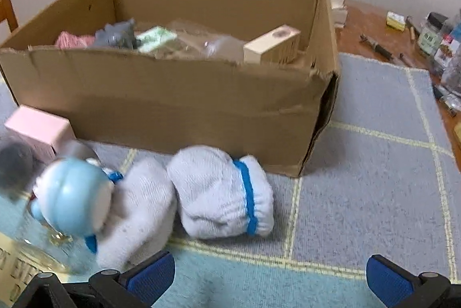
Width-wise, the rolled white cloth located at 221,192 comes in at 6.0 cm.
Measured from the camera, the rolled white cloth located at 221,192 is 18.1 cm away.
